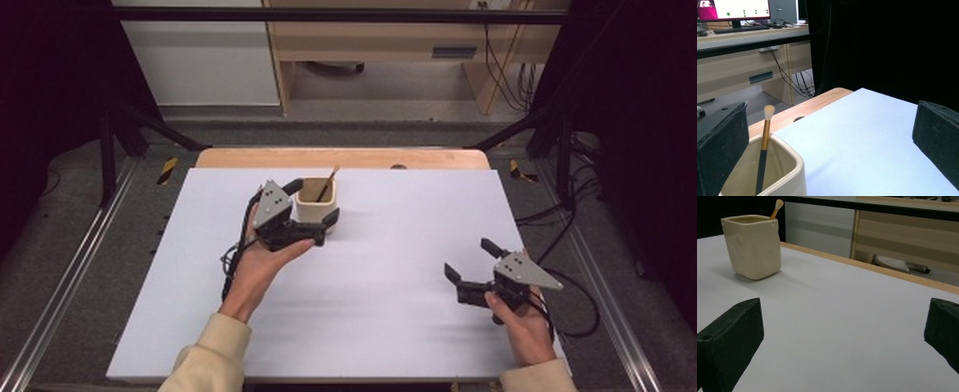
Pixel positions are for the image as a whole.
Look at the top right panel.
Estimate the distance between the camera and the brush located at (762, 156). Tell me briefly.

It's 0.20 m away.

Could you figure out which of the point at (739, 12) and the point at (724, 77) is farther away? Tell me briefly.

That would be the point at (739, 12).

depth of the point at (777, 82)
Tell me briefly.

It's roughly 1.77 m from the lens.

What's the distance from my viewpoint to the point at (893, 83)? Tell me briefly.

1.29 m or so.

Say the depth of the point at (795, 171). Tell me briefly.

It's 0.16 m away.

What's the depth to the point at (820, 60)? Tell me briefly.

I'd say 1.41 m.

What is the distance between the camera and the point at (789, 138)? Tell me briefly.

About 0.37 m.

